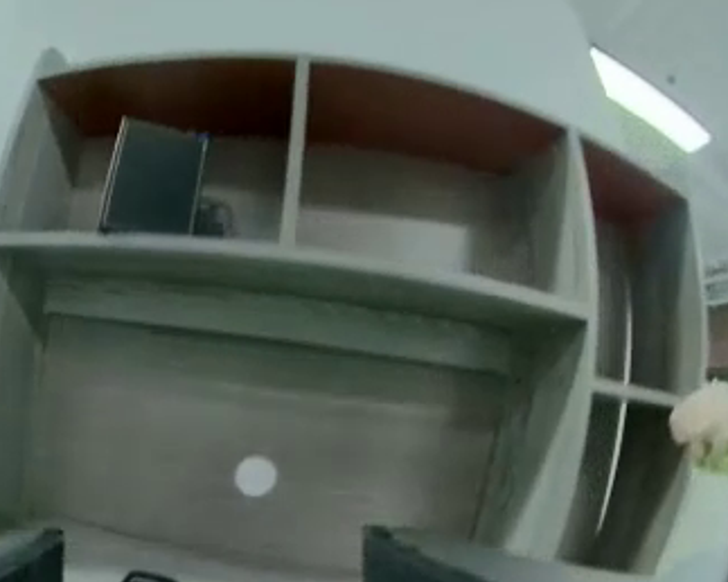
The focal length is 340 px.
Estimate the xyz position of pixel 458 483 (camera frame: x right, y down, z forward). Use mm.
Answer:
(135, 232, 412)

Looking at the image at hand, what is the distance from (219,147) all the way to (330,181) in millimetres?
151

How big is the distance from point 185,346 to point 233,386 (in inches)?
3.00

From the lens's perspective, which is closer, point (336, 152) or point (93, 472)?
point (93, 472)

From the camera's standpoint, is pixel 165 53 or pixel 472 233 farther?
pixel 472 233

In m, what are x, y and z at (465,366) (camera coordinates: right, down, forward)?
(0.124, 0.086, 0.426)

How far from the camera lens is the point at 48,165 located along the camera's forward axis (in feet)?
0.977

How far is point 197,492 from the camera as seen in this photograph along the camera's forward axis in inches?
12.68

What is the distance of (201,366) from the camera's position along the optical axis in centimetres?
35.9

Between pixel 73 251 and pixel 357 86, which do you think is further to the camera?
pixel 357 86

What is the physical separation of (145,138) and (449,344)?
0.391m

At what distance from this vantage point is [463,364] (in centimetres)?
42.5

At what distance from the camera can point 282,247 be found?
0.908ft

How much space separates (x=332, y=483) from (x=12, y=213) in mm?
491

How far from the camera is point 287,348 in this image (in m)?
0.392

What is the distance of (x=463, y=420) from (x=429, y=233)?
0.234 meters

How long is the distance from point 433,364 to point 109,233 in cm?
38.0

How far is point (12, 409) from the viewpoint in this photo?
0.230 m

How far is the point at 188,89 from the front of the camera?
0.340 m

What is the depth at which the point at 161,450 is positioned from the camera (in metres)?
0.321

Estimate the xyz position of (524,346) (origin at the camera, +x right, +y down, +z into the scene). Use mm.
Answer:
(195, 59, 430)
